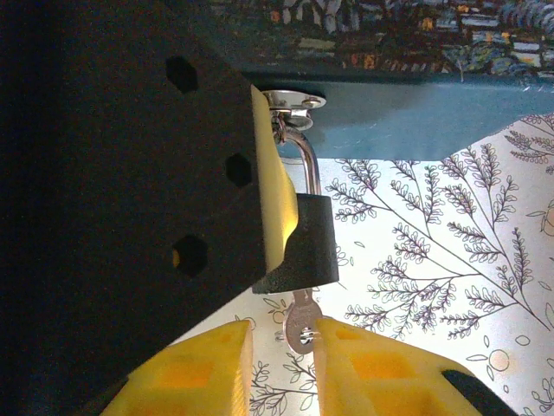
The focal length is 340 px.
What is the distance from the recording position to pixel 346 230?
0.484 ft

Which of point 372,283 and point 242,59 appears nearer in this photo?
point 242,59

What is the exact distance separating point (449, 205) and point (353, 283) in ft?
0.185

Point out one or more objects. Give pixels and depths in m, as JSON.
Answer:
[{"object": "blue swirl-painted tin", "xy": [406, 130], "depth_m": 0.112}, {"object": "padlock", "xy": [309, 243], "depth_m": 0.099}, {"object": "key", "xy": [299, 322], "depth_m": 0.107}]

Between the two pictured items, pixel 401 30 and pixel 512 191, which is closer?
pixel 401 30

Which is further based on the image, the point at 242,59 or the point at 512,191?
the point at 512,191

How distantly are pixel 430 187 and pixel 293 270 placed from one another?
90 mm

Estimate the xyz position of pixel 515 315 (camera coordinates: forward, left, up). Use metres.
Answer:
(0.147, -0.104, -0.047)

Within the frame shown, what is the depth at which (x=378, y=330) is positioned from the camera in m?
0.143

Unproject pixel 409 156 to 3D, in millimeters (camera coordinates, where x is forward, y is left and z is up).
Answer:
(146, -56, 22)

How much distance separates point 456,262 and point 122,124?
0.491ft

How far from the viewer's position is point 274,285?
0.304ft

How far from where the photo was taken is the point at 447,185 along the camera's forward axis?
15.3cm

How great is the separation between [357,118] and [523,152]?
0.107 meters

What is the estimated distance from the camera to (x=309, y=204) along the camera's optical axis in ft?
0.333

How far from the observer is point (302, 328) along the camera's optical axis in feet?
0.353

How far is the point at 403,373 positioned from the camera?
0.067 metres

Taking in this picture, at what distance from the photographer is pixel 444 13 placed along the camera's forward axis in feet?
0.260
